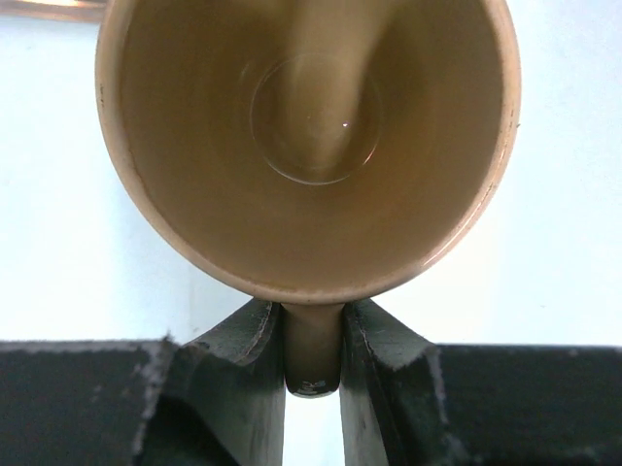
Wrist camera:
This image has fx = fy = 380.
Prompt: What's the as-the-crow-flies distance from the surface at 552,178 to the surface at 27,150? Give it in mm.
Response: Roughly 341 mm in a straight line.

Prompt: So how far is the surface at 247,224 from the surface at 519,71? Give it in mm.
Response: My estimate is 83 mm.

Prompt: Camera-to-surface at 552,178 range? Give it in mm.
Response: 251 mm, roughly.

